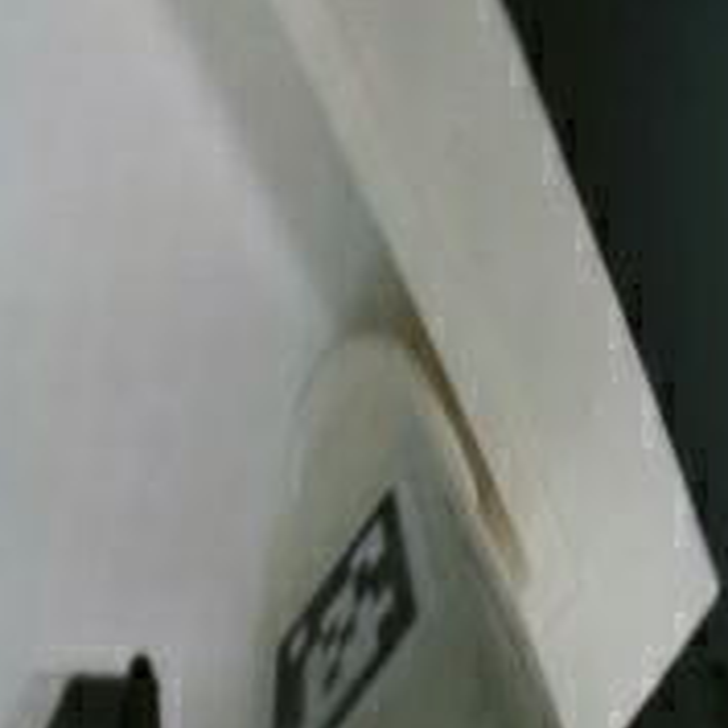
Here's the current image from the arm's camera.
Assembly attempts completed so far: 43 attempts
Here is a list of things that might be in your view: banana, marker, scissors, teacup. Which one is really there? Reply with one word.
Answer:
Marker
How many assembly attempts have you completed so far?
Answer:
I have completed 43 assembly attempts so far.
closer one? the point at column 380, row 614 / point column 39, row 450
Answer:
The point at column 380, row 614.
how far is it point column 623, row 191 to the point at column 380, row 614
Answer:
0.087 meters.
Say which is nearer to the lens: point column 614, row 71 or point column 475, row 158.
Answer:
Point column 475, row 158.
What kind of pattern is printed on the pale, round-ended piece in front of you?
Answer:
Black and white blocky squares
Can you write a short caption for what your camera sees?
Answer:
A pale, round-ended piece rests beside the raised edge of a white surface.
